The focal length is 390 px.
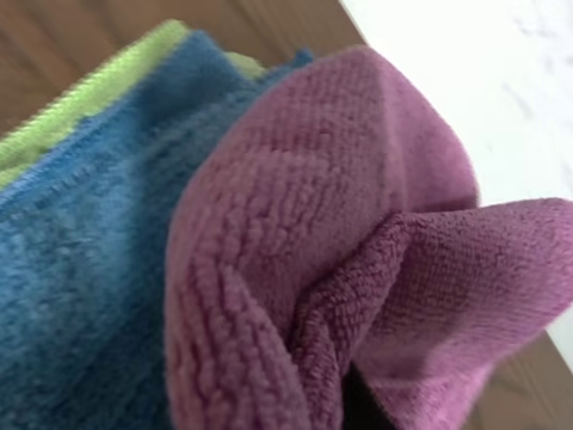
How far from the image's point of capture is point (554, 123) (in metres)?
0.249

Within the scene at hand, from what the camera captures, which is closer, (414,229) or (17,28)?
(414,229)

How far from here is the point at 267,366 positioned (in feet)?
0.223

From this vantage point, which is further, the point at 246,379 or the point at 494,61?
the point at 494,61

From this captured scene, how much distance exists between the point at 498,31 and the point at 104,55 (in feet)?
0.715

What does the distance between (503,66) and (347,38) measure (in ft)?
0.334

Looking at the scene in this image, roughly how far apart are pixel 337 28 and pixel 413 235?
0.163 metres

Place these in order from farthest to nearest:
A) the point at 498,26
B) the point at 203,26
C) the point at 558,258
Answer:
the point at 498,26 > the point at 203,26 > the point at 558,258

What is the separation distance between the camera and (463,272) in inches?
4.18

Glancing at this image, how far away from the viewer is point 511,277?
10.4 centimetres

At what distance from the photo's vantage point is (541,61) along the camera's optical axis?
0.751ft

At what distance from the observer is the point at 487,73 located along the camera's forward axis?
0.809 ft

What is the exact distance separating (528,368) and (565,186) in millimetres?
161

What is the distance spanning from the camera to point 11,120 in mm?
126

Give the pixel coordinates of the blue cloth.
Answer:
[43, 275]

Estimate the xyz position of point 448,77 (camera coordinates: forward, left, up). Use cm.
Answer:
(25.7, -10.9, 9.3)

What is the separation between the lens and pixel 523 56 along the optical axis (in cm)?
23.1

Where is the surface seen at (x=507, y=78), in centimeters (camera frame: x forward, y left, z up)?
(24.3, -14.2, 8.8)

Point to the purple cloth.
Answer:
(365, 239)
